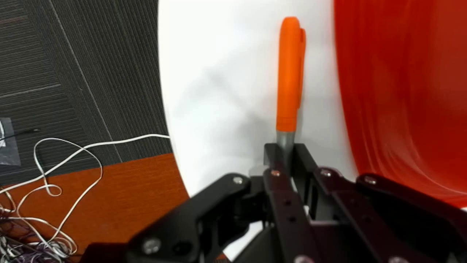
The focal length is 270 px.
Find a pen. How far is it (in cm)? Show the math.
Position in the image: (288, 76)
Endpoints: (287, 165), (293, 17)
Size in pixels = √((293 − 287)² + (165 − 17)²) = 148 px
Real size ≈ 8.6 cm
Distance = focal length × real size ÷ size in pixels = 270 × 8.6 ÷ 148 = 15.7 cm
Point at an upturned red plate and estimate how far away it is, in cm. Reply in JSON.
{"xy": [401, 91], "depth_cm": 16.9}
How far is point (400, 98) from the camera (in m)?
0.171
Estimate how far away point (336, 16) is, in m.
0.154
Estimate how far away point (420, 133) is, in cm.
18.1
